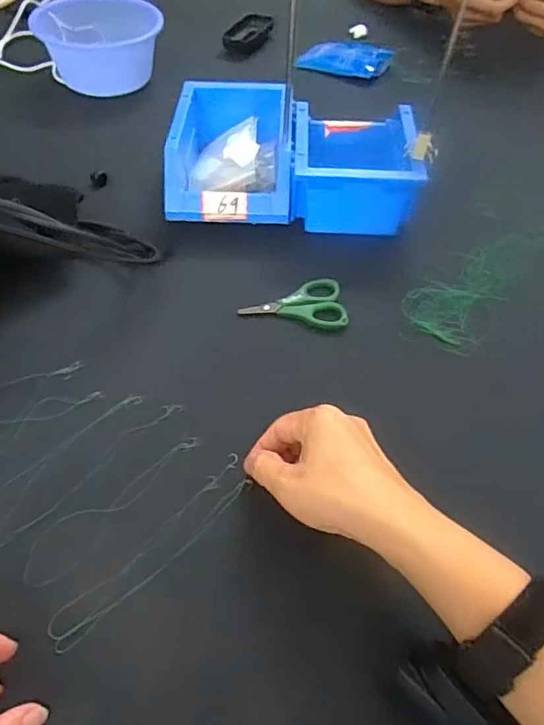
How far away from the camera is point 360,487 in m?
0.296

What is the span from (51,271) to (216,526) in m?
0.296

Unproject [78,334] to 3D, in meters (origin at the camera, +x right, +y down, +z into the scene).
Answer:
(-0.173, -0.025, 0.465)

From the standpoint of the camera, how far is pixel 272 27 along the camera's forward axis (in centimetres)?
85.1

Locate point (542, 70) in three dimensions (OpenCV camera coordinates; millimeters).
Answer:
(445, -481, 856)

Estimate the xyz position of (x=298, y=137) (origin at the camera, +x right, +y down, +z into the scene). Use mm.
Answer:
(27, -231, 533)

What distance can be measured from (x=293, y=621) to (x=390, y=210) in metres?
0.385

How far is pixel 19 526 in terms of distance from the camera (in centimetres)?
36.1

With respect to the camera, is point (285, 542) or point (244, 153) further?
point (244, 153)

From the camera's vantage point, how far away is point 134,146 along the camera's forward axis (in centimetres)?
66.1

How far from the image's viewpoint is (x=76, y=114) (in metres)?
0.698

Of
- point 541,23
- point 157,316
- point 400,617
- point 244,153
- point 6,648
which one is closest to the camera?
point 6,648

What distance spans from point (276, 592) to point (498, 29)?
919 millimetres

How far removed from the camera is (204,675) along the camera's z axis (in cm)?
33.5

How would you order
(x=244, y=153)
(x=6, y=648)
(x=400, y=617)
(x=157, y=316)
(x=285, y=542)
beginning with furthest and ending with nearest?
1. (x=244, y=153)
2. (x=157, y=316)
3. (x=285, y=542)
4. (x=400, y=617)
5. (x=6, y=648)

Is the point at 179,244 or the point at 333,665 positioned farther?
the point at 179,244

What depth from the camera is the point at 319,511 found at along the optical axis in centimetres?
30.6

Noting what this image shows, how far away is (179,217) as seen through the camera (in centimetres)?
52.4

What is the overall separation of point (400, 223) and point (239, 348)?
225 mm

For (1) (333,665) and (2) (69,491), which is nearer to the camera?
(1) (333,665)

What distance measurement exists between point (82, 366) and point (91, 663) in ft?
0.734

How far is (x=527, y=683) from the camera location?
24.7 centimetres

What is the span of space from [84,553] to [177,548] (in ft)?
0.202
